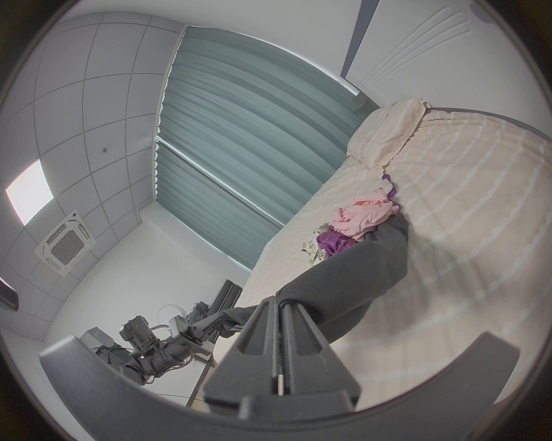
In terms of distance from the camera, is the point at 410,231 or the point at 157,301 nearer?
the point at 410,231

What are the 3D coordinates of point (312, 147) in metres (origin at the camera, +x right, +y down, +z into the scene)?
(0.397, -0.780, 1.463)

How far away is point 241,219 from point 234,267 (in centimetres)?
123.8

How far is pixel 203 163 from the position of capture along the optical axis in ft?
6.45

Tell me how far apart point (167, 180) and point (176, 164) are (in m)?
0.51

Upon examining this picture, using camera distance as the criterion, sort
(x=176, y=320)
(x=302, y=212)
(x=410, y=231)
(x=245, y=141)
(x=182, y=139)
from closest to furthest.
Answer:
(x=176, y=320)
(x=410, y=231)
(x=302, y=212)
(x=245, y=141)
(x=182, y=139)

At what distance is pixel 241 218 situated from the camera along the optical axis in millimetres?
2356

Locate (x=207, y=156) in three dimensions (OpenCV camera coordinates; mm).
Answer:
(-951, -897, 1877)

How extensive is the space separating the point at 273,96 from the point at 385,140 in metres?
1.28

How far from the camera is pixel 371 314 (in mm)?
273

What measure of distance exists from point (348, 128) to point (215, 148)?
1.62 meters

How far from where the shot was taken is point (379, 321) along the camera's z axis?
9.49 inches

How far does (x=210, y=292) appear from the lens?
2.71 metres

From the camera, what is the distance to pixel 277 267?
1060mm

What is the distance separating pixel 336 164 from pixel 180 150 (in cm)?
223.8

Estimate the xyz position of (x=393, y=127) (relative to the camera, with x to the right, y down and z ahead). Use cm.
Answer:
(52.0, -41.2, 47.8)

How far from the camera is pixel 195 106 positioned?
147.7cm

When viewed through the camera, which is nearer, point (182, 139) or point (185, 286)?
point (182, 139)

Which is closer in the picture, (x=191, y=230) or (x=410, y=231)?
(x=410, y=231)

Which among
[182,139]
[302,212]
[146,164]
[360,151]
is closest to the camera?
[360,151]

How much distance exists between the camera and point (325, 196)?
1074 millimetres

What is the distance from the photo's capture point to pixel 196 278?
107.27 inches

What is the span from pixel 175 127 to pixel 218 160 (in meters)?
0.90
